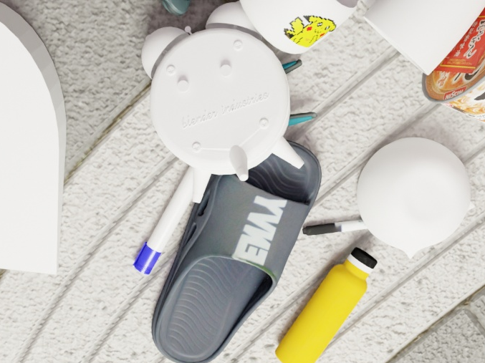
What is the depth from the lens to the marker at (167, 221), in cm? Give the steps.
Edge pixels: (193, 171), (136, 269)
Physical size across the line of sight ≈ 11.6 cm
Apparent size = √((193 − 136)² + (269 − 171)²) = 113 px
Focal length ≈ 660 px
Distance = focal length × physical size / apparent size = 660 × 11.6 / 113 = 67.8 cm
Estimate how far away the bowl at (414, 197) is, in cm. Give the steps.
Edge pixels: (411, 137), (411, 257)
Physical size across the line of sight ≈ 11.9 cm
Apparent size = 257 − 137 = 120 px
Distance = focal length × physical size / apparent size = 660 × 11.9 / 120 = 65.5 cm
